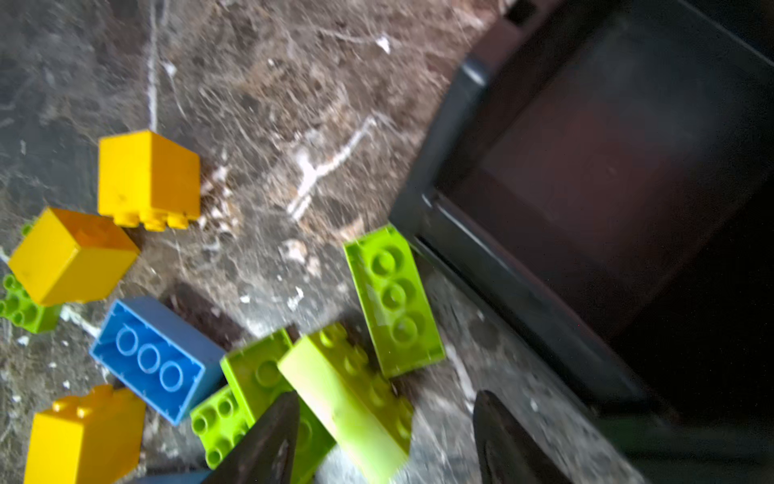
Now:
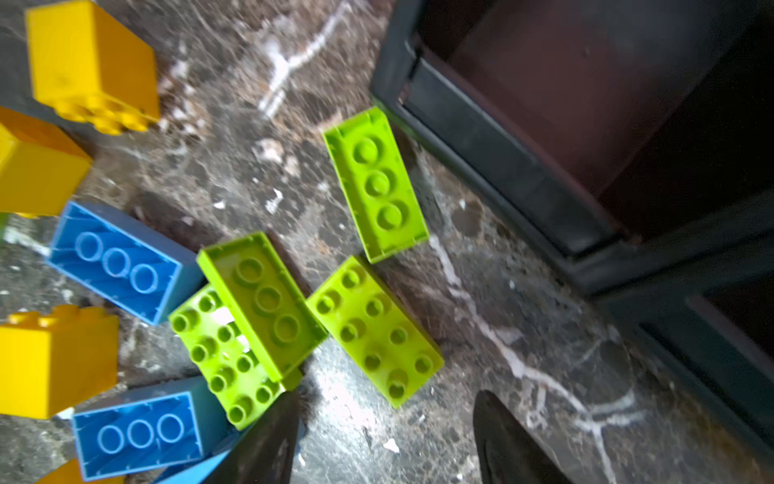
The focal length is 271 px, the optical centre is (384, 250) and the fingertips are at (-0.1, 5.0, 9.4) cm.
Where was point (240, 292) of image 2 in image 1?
[256, 396]
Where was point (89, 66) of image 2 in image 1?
[143, 187]
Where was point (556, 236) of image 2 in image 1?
[576, 378]
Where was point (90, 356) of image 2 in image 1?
[117, 439]
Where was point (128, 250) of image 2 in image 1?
[160, 347]
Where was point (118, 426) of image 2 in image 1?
out of view
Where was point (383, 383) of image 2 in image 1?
out of view
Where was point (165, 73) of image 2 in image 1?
[207, 176]
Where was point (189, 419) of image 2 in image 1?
out of view
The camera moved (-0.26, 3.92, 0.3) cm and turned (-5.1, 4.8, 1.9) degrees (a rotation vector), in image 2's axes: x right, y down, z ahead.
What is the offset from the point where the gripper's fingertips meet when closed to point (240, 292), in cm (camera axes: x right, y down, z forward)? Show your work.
In image 1: (256, 396)
Lens distortion: small
Corrected for the turn = (256, 396) rotated by (5.1, -4.8, -1.9) degrees = (238, 376)
Parallax in y = 376 - 292 = 84 px
Pixels from centre = 376 - 250 = 126 px
Depth = (focal length × move down - pixels from centre × move ahead) / parallax = (271 × 3.92 - 126 × 0.3) / 84 = (1062.32 - 37.8) / 84 = 1024.52 / 84 = 12.2 cm
Right of the camera = (x - centre x) × depth / focal length = (240 - 384) × 12.2 / 271 = -6.5 cm
Down from the camera = (y - centre y) × depth / focal length = (292 - 250) × 12.2 / 271 = 1.9 cm
Offset = (right, down, depth) - fingertips = (-6.5, 1.9, 12.2) - (-0.1, 5.0, 9.4) = (-6.4, -3.1, 2.8) cm
Between the fingers? no
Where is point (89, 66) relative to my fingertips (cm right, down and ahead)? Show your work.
In image 1: (143, 187)
Lens distortion: small
Corrected for the turn = (143, 187) rotated by (5.1, -4.8, -1.9) degrees = (89, 164)
Parallax in y = 164 - 66 = 98 px
Pixels from centre = 164 - 250 = -86 px
Depth = (focal length × move down - pixels from centre × move ahead) / parallax = (271 × 3.92 - (-86) × 0.3) / 98 = (1062.32 - (-25.8)) / 98 = 1088.12 / 98 = 11.1 cm
Right of the camera ≈ -12.1 cm
Down from the camera ≈ -7.1 cm
Offset = (right, down, depth) - fingertips = (-12.1, -7.1, 11.1) - (-0.1, 5.0, 9.4) = (-12.0, -12.1, 1.7) cm
Between the fingers? no
